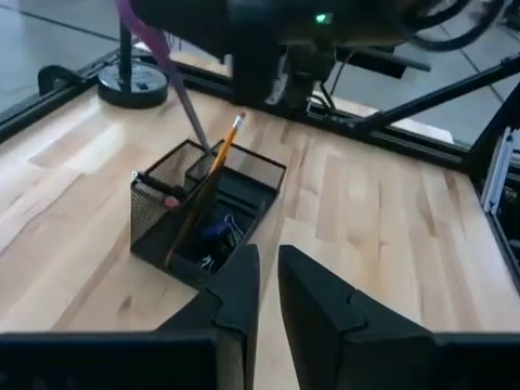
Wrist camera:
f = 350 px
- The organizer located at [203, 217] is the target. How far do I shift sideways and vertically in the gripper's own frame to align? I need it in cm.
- left by 5.4 cm, down by 11.1 cm
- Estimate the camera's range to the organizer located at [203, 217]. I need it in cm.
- 42.6 cm
